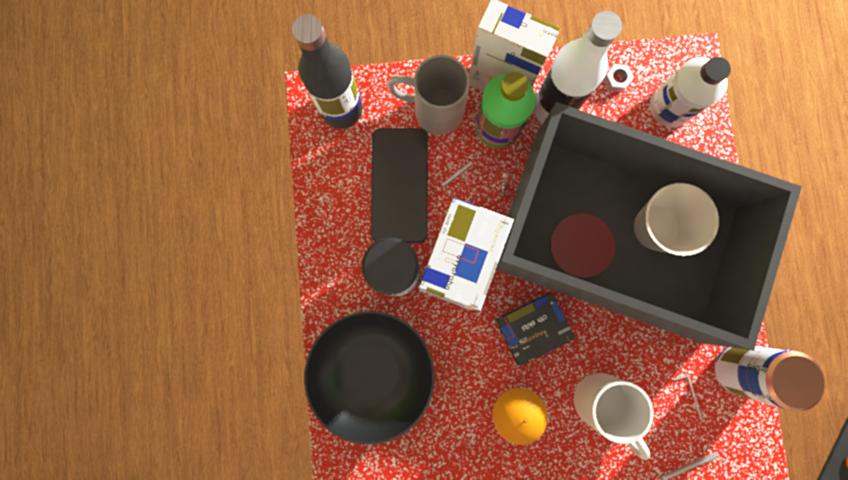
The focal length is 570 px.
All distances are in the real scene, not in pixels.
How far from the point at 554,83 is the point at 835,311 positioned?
148.5 cm

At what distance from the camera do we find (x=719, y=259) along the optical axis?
0.77 meters

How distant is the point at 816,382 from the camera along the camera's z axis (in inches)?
24.80

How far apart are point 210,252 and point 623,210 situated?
1.28m

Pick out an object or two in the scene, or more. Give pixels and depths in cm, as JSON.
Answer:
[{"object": "box", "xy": [509, 45], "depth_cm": 64.0}, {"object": "can", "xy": [391, 267], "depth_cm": 64.6}]

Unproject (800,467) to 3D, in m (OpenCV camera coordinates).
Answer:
(1.067, 0.645, 1.604)

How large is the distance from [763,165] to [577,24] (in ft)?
2.31

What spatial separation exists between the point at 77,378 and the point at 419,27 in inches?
57.30

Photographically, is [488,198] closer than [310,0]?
Yes

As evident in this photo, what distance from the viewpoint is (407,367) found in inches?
29.37

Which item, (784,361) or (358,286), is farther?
(358,286)

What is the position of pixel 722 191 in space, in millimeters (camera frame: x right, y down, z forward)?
(385, -63, 730)

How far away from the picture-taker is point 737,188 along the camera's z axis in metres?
0.70

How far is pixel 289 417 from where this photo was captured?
5.330ft

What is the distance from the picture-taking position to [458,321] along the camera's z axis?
76.0cm

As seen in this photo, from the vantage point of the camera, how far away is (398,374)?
0.75 meters

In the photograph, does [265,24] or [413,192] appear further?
[265,24]

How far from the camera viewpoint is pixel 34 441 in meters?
1.62
